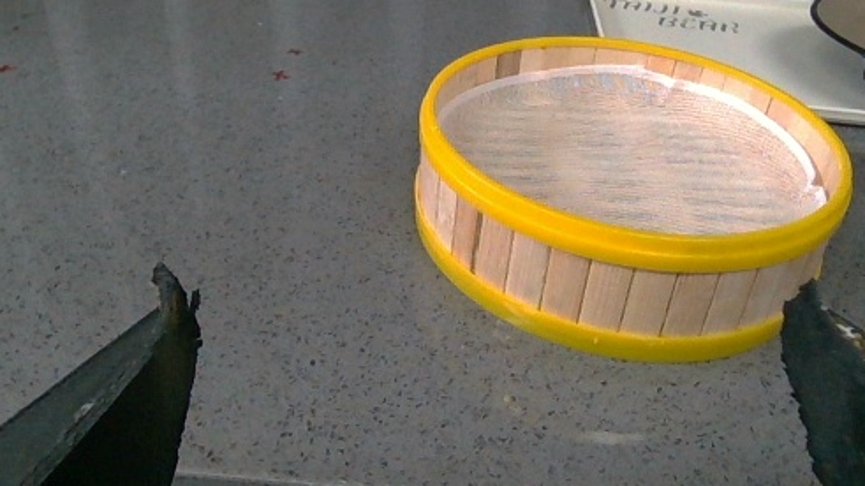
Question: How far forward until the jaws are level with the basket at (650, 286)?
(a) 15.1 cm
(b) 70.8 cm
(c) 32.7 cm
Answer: (a)

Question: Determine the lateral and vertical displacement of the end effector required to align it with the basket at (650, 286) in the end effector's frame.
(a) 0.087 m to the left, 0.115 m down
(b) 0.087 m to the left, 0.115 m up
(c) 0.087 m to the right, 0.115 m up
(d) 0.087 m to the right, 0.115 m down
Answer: (d)

